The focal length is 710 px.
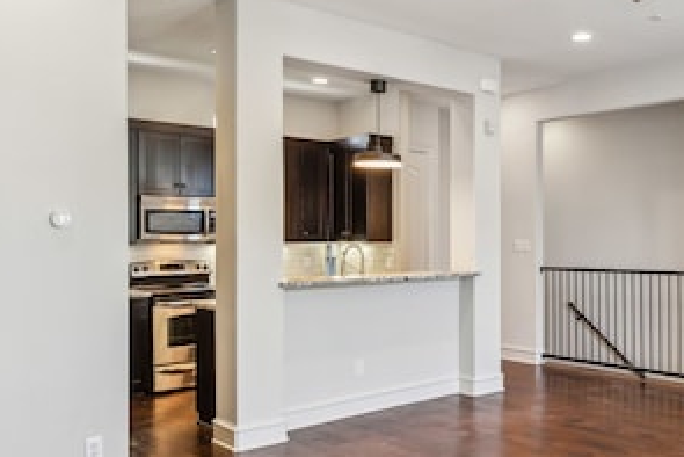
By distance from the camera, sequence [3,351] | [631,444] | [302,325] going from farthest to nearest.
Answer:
[302,325]
[631,444]
[3,351]

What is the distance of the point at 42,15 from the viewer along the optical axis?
3.75 meters

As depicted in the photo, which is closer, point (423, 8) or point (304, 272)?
point (423, 8)

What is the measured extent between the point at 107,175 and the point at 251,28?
1.62 m

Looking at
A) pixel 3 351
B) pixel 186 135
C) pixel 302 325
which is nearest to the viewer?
pixel 3 351

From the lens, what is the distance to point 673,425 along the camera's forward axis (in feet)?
16.0

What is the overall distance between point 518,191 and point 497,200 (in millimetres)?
1476

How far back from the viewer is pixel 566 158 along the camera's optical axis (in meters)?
8.67

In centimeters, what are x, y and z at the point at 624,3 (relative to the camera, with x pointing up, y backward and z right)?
(156, -463, 194)

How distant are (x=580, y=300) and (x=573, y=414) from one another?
305 centimetres

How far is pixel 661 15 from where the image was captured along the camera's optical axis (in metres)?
4.85

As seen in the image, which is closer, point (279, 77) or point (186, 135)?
point (279, 77)

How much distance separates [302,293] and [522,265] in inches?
124

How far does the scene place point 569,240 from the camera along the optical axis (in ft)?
28.3

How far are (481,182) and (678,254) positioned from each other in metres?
2.88

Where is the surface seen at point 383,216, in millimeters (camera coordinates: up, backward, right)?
(127, -8037, 508)

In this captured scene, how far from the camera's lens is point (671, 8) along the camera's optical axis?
185 inches

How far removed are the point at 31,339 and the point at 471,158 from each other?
3.79m

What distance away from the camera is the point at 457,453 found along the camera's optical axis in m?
4.54

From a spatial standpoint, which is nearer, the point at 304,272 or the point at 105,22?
the point at 105,22

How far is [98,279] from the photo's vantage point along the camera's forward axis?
12.7 feet

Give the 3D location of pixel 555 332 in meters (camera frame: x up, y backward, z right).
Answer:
(-1.29, -8.37, 2.64)

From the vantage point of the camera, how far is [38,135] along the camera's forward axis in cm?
373
